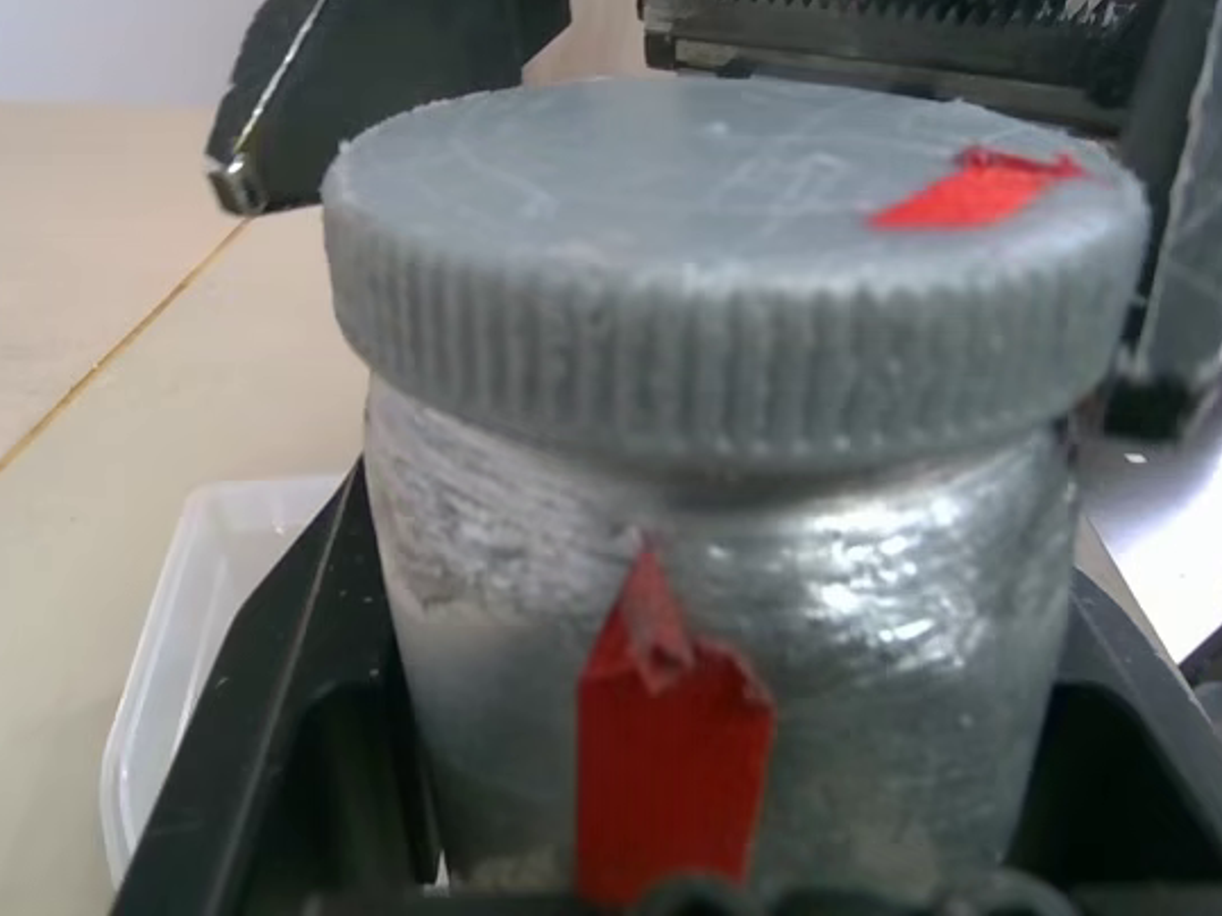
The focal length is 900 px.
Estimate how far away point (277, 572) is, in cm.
7.0
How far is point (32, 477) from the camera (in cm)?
30.4
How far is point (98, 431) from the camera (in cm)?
32.6
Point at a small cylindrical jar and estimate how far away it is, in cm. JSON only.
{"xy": [633, 309], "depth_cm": 5.2}
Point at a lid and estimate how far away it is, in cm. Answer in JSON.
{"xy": [708, 350], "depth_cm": 5.2}
